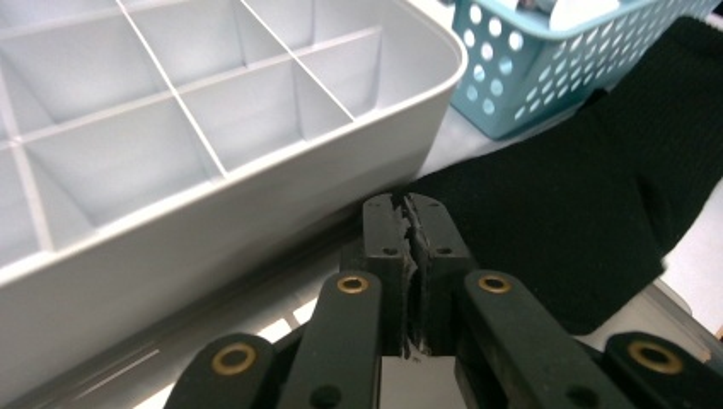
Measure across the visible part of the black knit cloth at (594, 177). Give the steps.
Physical span ≈ 10.4 cm
Edge pixels: (561, 123), (656, 277)
Span in the image = √((656 - 561)² + (277 - 123)²) = 181 px
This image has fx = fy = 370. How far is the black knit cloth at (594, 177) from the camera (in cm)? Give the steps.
Depth = focal length × physical span / span in the image = 370 × 10.4 / 181 = 21.3 cm
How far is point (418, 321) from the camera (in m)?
0.087
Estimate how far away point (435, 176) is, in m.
0.212
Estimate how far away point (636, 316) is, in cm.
18.2
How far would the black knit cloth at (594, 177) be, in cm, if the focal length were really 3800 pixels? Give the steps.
Depth = focal length × physical span / span in the image = 3800 × 10.4 / 181 = 218.3 cm
